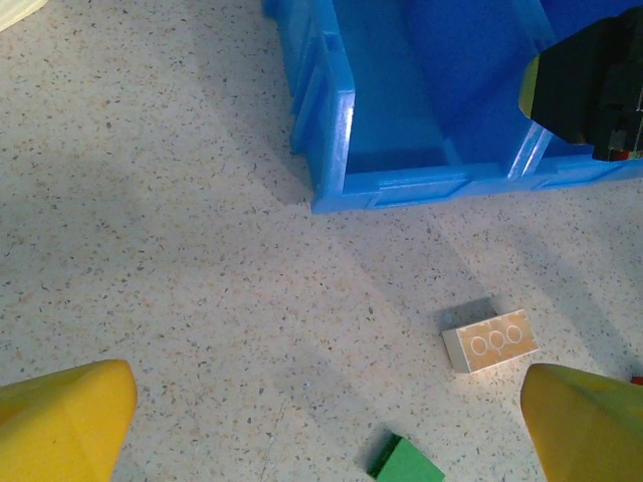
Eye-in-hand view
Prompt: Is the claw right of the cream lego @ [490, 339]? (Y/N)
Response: N

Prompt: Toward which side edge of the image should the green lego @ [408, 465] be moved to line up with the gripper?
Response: left

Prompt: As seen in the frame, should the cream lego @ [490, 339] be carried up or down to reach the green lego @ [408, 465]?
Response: down

